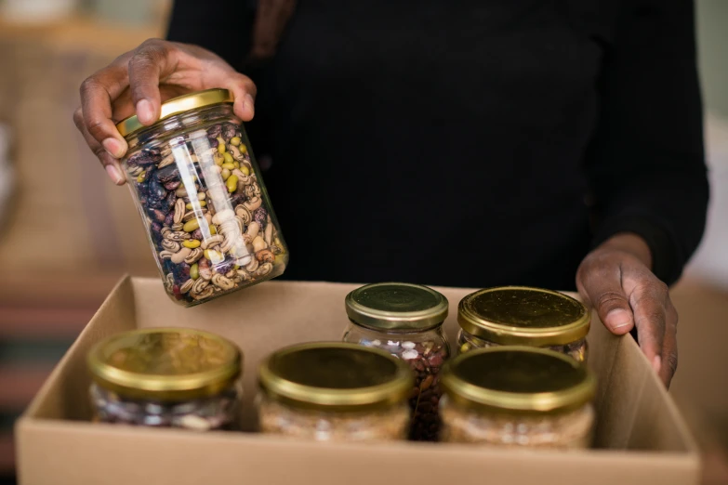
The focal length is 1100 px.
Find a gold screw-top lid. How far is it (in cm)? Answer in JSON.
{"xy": [165, 363], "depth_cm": 62.9}
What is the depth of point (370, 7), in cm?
100.5
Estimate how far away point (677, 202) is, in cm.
102.2
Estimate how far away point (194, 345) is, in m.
0.656
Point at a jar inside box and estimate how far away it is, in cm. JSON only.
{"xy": [517, 399], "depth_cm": 59.9}
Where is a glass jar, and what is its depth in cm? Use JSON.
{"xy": [202, 199], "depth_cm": 70.3}
